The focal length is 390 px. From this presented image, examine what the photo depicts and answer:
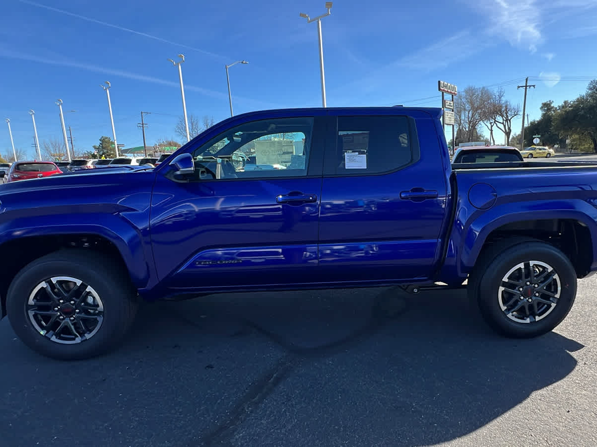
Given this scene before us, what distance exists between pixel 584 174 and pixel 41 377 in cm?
459

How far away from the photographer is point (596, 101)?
49498mm

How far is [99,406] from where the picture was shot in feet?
8.68

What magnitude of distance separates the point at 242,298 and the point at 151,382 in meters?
1.74

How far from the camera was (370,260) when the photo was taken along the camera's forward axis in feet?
10.3

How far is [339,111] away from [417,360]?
7.06 ft

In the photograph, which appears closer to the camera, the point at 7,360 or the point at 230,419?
the point at 230,419

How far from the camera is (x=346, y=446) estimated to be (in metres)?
2.15

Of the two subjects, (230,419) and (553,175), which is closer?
(230,419)

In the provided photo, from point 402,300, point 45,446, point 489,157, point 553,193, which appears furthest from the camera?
point 489,157

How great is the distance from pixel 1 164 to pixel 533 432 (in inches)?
2590

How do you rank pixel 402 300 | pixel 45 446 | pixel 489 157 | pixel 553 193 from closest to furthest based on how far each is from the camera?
1. pixel 45 446
2. pixel 553 193
3. pixel 402 300
4. pixel 489 157

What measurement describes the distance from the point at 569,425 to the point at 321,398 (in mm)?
1507

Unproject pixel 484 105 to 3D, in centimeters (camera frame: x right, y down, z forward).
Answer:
(2961, -1881, 5988)

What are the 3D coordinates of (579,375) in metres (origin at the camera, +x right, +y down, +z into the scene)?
(2.03, 1.10, 2.68)

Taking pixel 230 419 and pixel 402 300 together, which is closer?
pixel 230 419

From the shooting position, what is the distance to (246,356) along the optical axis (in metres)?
3.17

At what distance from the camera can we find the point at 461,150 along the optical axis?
27.1ft

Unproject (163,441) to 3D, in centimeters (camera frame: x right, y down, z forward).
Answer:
(-77, 126, 228)

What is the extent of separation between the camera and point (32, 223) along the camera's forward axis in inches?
121

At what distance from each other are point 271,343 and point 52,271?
1.82 metres

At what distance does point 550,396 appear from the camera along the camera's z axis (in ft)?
8.15

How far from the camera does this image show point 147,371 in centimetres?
305
